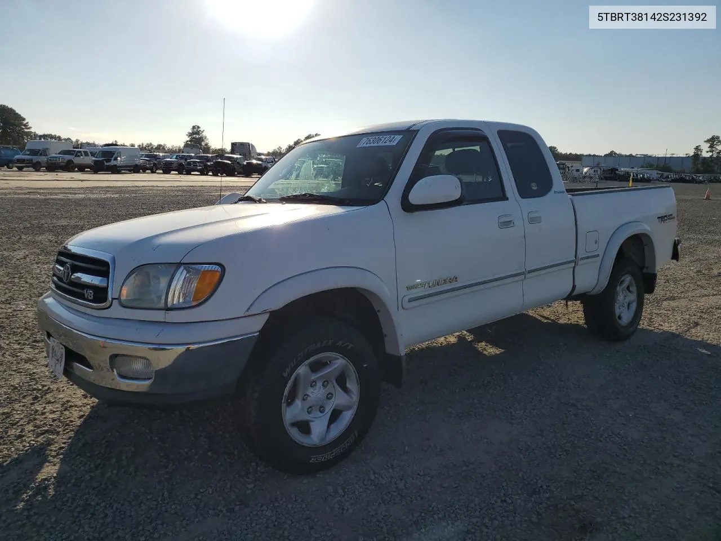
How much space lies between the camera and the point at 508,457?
3.17 meters

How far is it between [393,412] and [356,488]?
0.93 metres

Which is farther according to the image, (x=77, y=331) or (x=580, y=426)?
(x=580, y=426)

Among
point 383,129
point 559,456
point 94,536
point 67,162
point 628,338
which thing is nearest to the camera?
point 94,536

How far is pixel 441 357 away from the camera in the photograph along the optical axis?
4812 mm

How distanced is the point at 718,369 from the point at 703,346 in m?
0.59

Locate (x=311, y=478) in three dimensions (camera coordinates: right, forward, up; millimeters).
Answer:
(-270, 2947, -1153)

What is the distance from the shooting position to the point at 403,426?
11.6ft

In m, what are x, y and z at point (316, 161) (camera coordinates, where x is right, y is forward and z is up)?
(-0.34, 4.04, 0.83)

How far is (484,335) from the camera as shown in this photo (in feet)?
17.7

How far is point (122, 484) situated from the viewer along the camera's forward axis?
9.28ft

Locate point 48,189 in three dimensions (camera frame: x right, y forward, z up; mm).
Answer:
(-13219, 22547, 3427)

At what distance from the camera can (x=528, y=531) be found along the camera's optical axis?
2527 mm

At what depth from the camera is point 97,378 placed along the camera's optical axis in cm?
262

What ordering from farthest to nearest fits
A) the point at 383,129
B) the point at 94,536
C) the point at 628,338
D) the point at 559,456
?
1. the point at 628,338
2. the point at 383,129
3. the point at 559,456
4. the point at 94,536

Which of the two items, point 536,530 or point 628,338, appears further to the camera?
point 628,338

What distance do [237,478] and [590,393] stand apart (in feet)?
8.88

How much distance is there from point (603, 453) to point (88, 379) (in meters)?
2.94

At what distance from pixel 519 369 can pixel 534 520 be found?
203 cm

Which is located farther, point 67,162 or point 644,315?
point 67,162

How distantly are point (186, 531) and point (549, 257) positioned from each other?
320cm

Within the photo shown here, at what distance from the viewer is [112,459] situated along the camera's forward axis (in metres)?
3.04

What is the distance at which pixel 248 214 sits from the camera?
3242 mm
